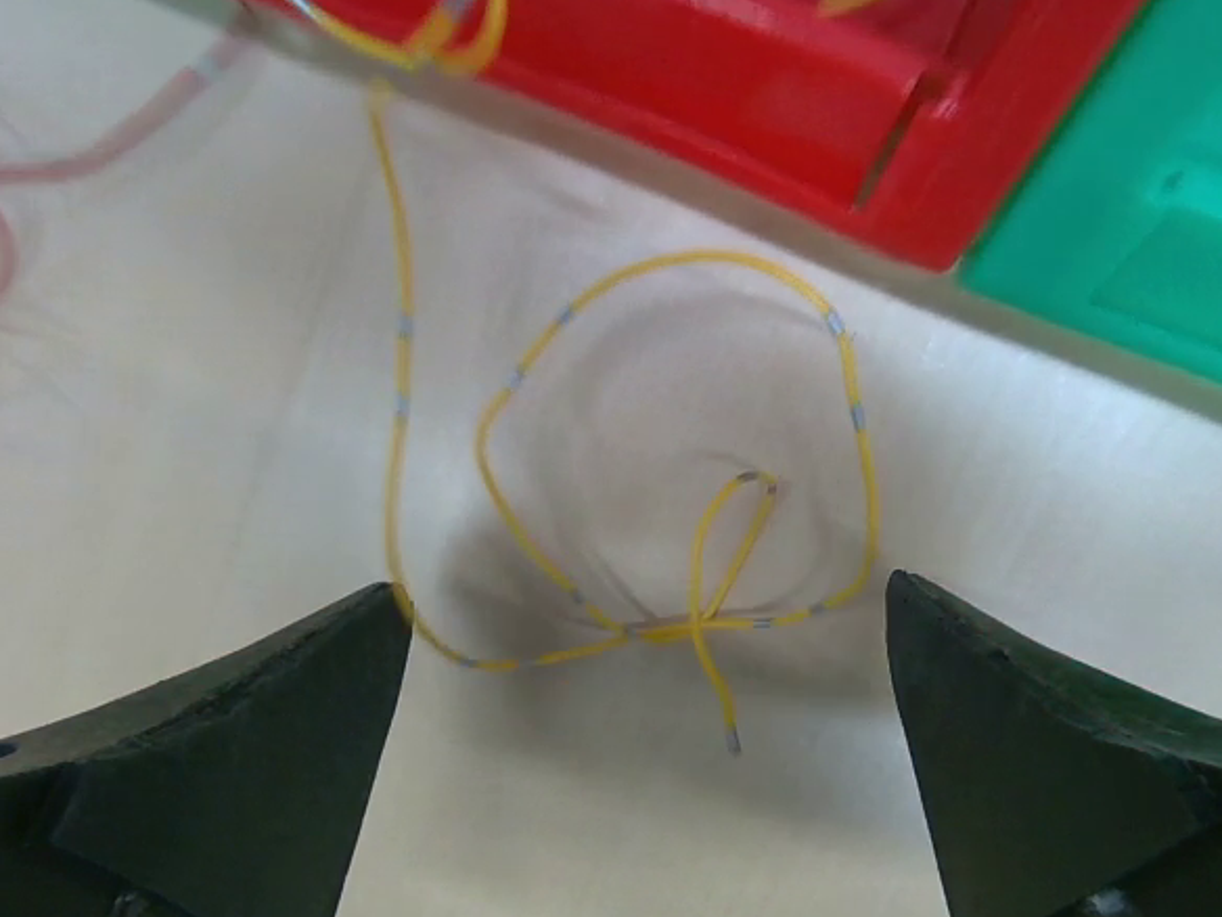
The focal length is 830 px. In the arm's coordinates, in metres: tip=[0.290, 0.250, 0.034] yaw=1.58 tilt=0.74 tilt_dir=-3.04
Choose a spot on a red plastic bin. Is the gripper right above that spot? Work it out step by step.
Red plastic bin: pixel (890, 122)
Going straight down, the gripper lands at: (651, 581)
Offset right in the image: about 0.036 m
Offset up in the image: about 0.070 m
Image right, in the arm's axes = (cos(yaw), sin(yaw)) = (cos(1.58), sin(1.58)) = (-0.009, 1.000)
Image up, in the arm's axes = (-sin(yaw), cos(yaw)) = (-1.000, -0.009)
Move = offset right * image right + offset up * image up = 0.036 * (-0.009, 1.000) + 0.070 * (-1.000, -0.009) = (-0.070, 0.035) m
Target = tip + move = (0.290, 0.250) + (-0.070, 0.035) = (0.220, 0.285) m
Length of the move = sqrt((-0.070)^2 + 0.035^2) = 0.078 m
Lined up (within 0.02 m)? 0.078 >= 0.02, so no
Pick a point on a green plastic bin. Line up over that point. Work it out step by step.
Green plastic bin: pixel (1168, 231)
Going straight down, the gripper lands at: (651, 581)
Offset right in the image: about 0.069 m
Offset up in the image: about 0.055 m
Image right, in the arm's axes = (cos(yaw), sin(yaw)) = (cos(1.58), sin(1.58)) = (-0.009, 1.000)
Image up, in the arm's axes = (-sin(yaw), cos(yaw)) = (-1.000, -0.009)
Move = offset right * image right + offset up * image up = 0.069 * (-0.009, 1.000) + 0.055 * (-1.000, -0.009) = (-0.056, 0.069) m
Target = tip + move = (0.290, 0.250) + (-0.056, 0.069) = (0.234, 0.319) m
Length of the move = sqrt((-0.056)^2 + 0.069^2) = 0.089 m
Lined up before moving (within 0.02 m)? 0.089 >= 0.02, so no
